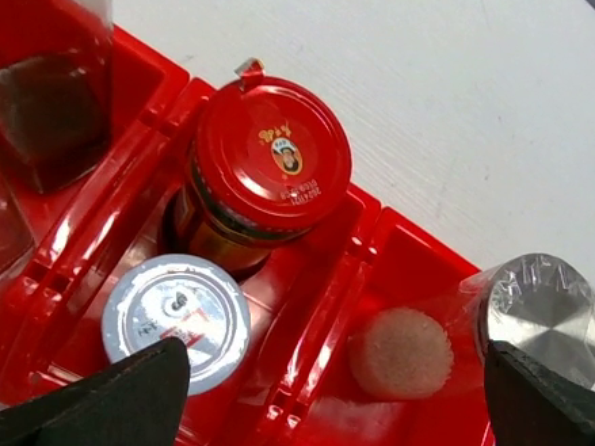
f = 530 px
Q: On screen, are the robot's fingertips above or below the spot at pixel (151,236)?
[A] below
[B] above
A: [A]
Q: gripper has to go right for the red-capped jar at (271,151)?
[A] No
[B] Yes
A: [A]
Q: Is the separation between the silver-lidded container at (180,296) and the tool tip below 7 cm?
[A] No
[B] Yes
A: [A]
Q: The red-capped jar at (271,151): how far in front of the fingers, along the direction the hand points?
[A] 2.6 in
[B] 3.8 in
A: [B]
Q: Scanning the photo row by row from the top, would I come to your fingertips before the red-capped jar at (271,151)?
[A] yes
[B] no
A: [B]
